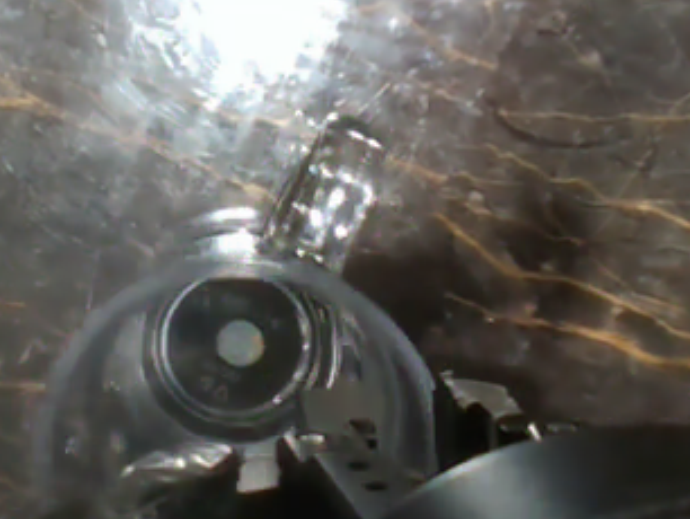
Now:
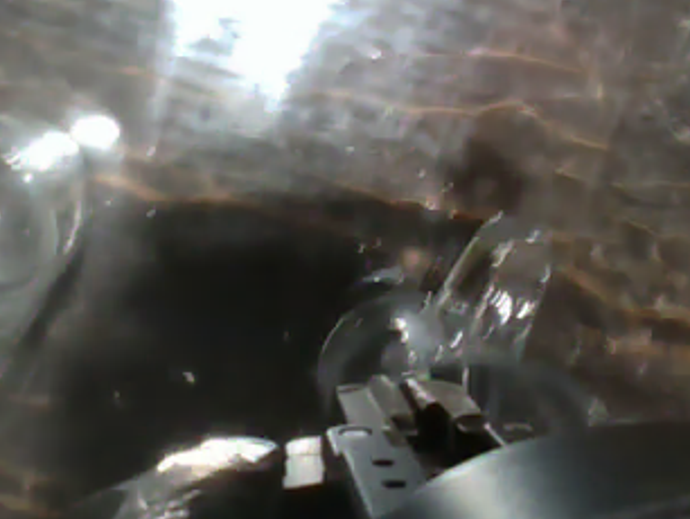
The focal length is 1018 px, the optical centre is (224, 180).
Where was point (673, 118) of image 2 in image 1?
[577, 36]
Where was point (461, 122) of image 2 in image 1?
[323, 26]
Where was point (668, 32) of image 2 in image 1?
out of view
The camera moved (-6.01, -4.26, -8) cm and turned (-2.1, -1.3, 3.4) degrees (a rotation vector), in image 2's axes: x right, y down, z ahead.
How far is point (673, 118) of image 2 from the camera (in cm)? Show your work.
Same point in image 1: (577, 36)
Lens distortion: small
Corrected for the turn = (577, 36) rotated by (2.1, 1.3, -3.4) degrees = (595, -25)
Parallax in y = -25 − 118 = -143 px
Pixels from centre = -25 − 180 = -205 px
Depth = (focal length × move down − pixels from centre × move ahead) / parallax = (1018 × (-4.26) − (-205) × (-8)) / (-143) = (-4336.68 − 1640) / (-143) = -5976.68 / (-143) = 41.8 cm
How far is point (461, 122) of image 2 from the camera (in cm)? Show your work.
Same point in image 1: (323, 26)
Lens distortion: small
Corrected for the turn = (323, 26) rotated by (2.1, 1.3, -3.4) degrees = (337, -19)
Parallax in y = -19 − 122 = -141 px
Pixels from centre = -19 − 180 = -199 px
Depth = (focal length × move down − pixels from centre × move ahead) / parallax = (1018 × (-4.26) − (-199) × (-8)) / (-141) = (-4336.68 − 1592) / (-141) = -5928.68 / (-141) = 42.0 cm
